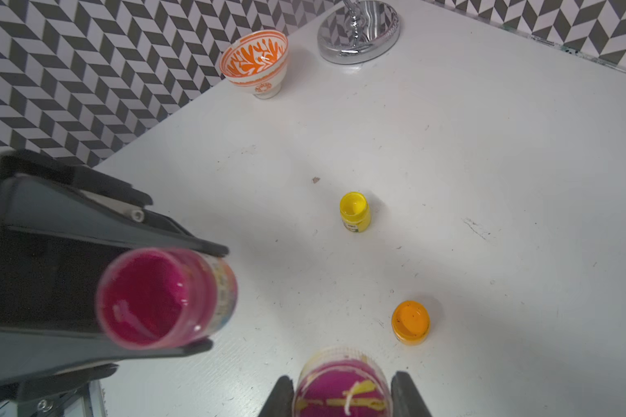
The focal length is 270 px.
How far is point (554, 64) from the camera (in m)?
0.396
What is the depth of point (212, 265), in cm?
9.9
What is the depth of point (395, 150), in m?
0.371
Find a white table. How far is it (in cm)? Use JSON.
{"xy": [510, 231], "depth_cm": 29.3}
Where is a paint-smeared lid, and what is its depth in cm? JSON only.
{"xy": [340, 415], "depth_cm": 9.0}
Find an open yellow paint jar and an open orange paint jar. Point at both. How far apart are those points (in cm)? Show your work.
Open yellow paint jar: pixel (354, 211), depth ≈ 31.1 cm
Open orange paint jar: pixel (410, 321), depth ≈ 24.4 cm
Gap across the image ≈ 10.5 cm
Depth gap = 31.1 - 24.4 = 6.7 cm
Distance = √(gap across the image² + depth gap²) = √(10.5² + 6.7²) = 12.5 cm
